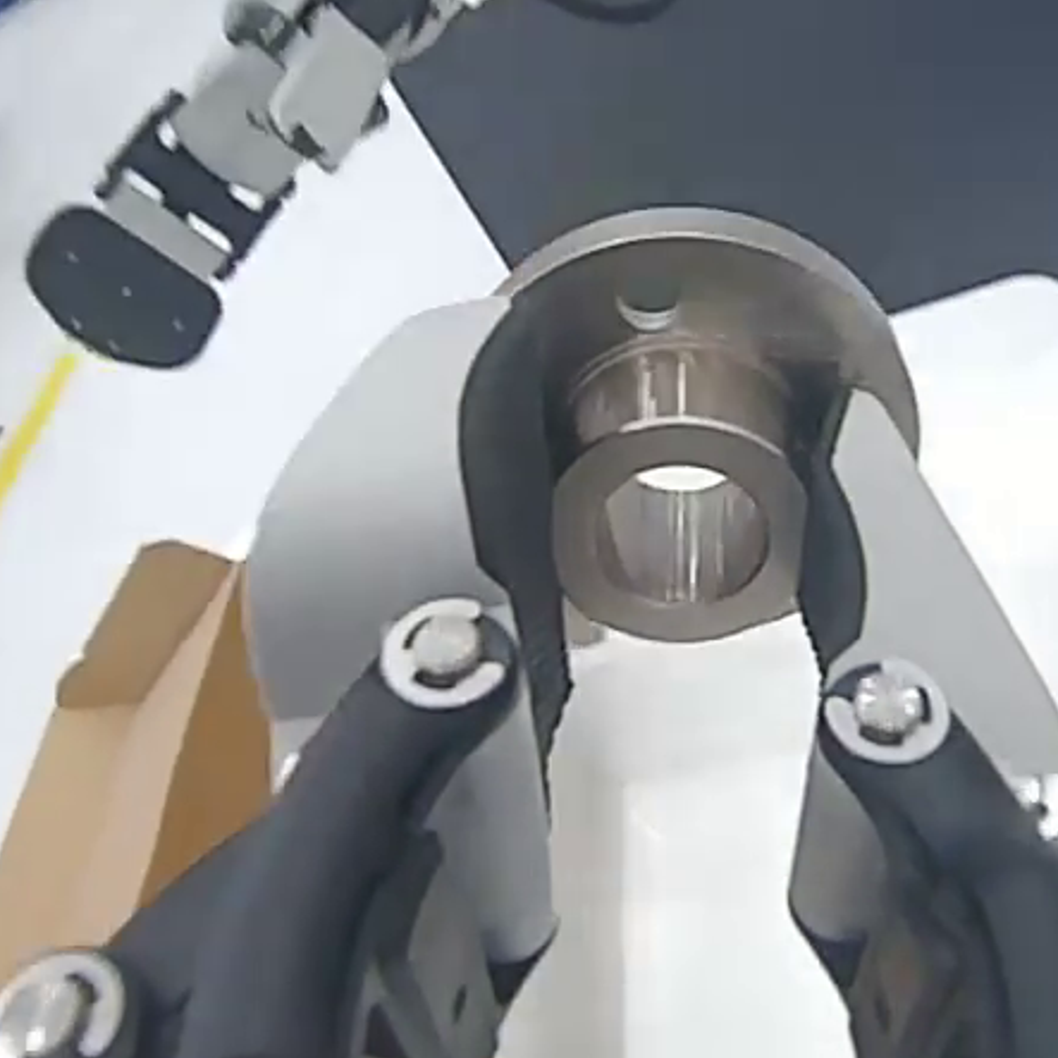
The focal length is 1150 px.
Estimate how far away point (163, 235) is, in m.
0.361
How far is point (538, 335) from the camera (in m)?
0.125
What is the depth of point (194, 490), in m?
2.153
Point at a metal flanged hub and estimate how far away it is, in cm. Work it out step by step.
Pixel: (698, 345)
Opposite edges: (686, 210), (760, 622)
Size in the image = √((760 - 686)² + (622 - 210)²) = 419 px
Physical size ≈ 4.7 cm
Distance = focal length × physical size / size in the image = 1150 × 4.7 / 419 = 12.9 cm
